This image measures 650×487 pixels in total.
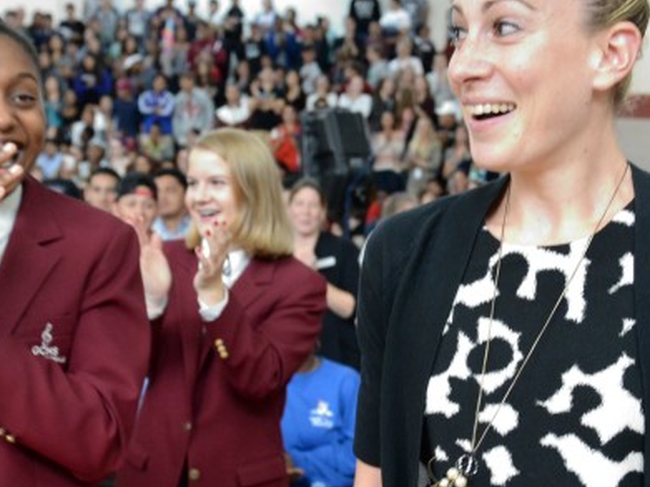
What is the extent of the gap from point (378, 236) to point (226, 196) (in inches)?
62.7

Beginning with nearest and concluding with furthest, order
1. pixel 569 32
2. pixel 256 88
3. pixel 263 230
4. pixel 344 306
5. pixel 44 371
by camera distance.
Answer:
pixel 569 32, pixel 44 371, pixel 263 230, pixel 344 306, pixel 256 88

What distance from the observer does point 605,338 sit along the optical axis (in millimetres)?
1357

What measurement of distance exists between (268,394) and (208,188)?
563mm

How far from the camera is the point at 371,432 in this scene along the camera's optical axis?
1.49 metres

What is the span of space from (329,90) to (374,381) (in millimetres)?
15591

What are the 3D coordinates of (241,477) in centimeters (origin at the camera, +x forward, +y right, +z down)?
(290, -20, 57)

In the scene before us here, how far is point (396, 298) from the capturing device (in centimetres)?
146

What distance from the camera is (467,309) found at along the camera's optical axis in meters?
1.44

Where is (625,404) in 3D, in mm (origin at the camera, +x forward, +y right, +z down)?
(1324, 328, 176)

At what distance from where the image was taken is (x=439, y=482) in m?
1.38

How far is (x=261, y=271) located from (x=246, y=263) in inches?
2.2

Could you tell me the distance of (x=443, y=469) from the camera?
1.40 meters

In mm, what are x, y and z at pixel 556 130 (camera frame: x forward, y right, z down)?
(1373, 261, -128)

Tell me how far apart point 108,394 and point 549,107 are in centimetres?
79

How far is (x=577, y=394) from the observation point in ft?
4.40

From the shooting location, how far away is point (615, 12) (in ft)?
4.54

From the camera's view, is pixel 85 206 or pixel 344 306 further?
pixel 344 306

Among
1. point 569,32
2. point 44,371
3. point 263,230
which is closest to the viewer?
point 569,32

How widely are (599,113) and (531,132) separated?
0.37 feet

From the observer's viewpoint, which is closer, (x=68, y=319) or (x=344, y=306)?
(x=68, y=319)

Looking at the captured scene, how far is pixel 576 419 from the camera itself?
4.38 feet

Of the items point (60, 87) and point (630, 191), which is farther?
point (60, 87)
